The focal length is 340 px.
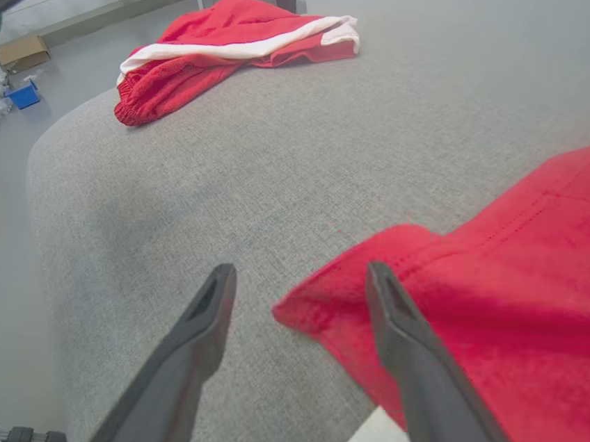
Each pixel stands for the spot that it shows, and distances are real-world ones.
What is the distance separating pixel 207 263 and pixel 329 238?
0.216 feet

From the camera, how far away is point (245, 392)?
5.23 inches

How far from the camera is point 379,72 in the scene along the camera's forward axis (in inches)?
11.19

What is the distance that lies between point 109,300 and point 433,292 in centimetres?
16.7

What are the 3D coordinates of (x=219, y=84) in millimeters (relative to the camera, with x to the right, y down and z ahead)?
(-71, -128, 332)

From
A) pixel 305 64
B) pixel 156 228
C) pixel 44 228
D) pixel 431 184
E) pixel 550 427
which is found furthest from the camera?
pixel 305 64

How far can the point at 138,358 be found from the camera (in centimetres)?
15.8

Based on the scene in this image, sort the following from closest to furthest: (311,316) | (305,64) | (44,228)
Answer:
(311,316) → (44,228) → (305,64)

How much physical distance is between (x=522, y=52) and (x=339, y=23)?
0.543ft

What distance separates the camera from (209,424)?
130 millimetres

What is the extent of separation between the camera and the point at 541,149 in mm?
182

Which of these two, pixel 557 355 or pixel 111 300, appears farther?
pixel 111 300

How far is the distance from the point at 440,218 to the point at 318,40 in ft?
0.760

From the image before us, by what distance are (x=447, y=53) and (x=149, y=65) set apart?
0.258 meters

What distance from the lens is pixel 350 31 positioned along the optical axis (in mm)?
315

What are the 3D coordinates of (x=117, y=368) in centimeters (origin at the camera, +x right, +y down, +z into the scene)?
(-8.4, 7.0, 15.8)

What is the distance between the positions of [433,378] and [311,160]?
6.48 inches

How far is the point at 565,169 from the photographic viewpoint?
15.5 centimetres

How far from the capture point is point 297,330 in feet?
0.467

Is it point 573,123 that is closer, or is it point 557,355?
point 557,355

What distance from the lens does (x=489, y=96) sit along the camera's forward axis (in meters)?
0.229

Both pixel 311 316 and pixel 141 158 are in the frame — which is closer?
pixel 311 316

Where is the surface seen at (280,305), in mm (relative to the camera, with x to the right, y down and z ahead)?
(-6, 36, 144)
